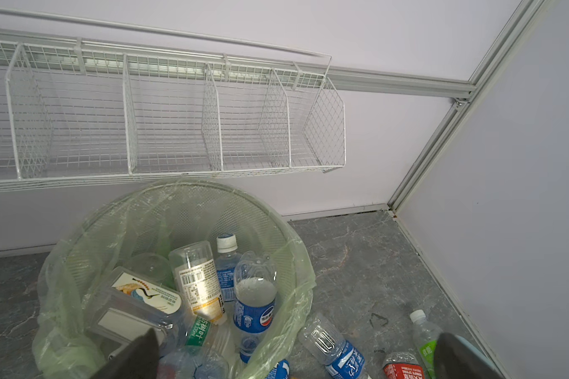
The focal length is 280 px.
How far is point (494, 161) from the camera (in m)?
0.701
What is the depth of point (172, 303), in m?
0.343
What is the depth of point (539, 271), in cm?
63.4
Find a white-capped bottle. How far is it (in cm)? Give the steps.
Position in the image: (324, 341)
Opposite edges: (326, 369), (352, 345)
Size in the image = sqrt((352 - 326)**2 + (369 - 345)**2) = 35 px
Physical size ~ 6.4 cm
Depth = focal length * physical size / size in the image = 280 * 6.4 / 35 = 51.2 cm
